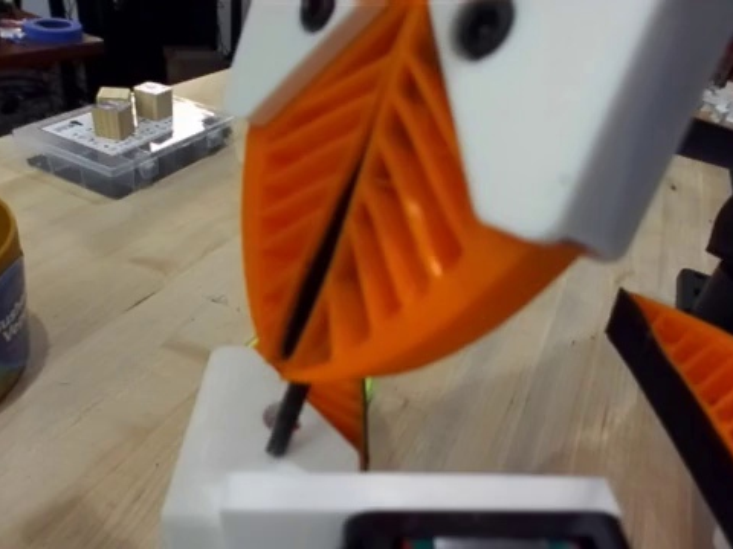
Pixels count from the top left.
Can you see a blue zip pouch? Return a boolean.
false
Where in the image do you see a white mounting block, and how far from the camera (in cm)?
(x=238, y=443), 13 centimeters
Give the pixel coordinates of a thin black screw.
(x=287, y=418)
